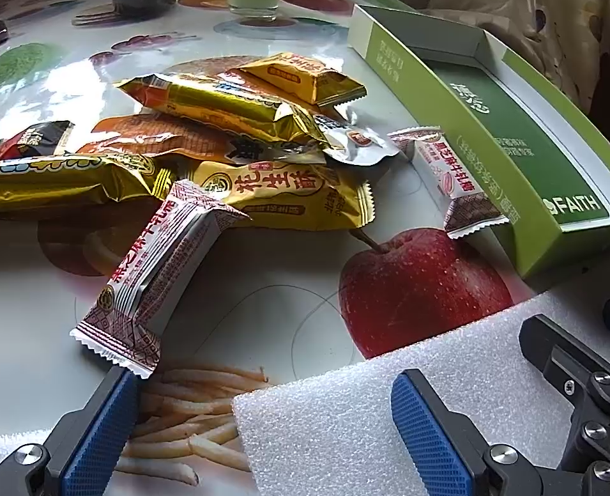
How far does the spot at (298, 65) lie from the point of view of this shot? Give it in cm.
Roughly 21.7 centimetres
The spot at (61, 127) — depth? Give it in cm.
Roughly 16.4 centimetres
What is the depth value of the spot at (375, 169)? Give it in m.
Roughly 0.197 metres
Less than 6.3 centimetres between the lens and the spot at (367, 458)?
Nope
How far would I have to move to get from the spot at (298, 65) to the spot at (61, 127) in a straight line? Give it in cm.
Roughly 13.8 centimetres
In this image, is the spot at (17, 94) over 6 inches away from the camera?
Yep
